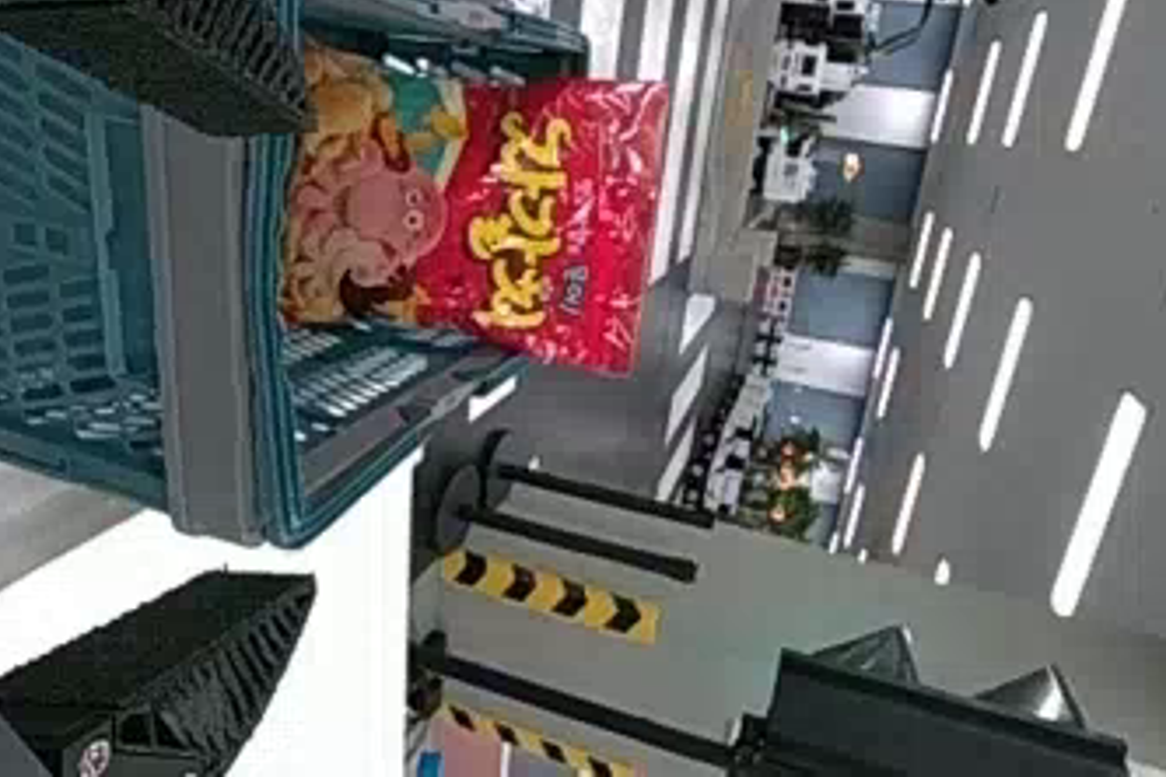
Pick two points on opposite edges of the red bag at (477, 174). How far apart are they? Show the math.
Actual size ≈ 14.2 cm
Endpoints: (457, 327), (489, 84)
Size in pixels = √((489 - 457)² + (327 - 84)²) = 245 px
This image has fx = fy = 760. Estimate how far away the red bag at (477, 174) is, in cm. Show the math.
Depth = focal length · actual size / size in pixels = 760 · 14.2 / 245 = 44.0 cm
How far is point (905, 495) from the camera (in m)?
9.048
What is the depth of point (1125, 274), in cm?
410.4
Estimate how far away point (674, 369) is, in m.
6.813
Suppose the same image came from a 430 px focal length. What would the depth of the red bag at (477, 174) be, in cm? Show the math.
Depth = focal length · actual size / size in pixels = 430 · 14.2 / 245 = 24.9 cm
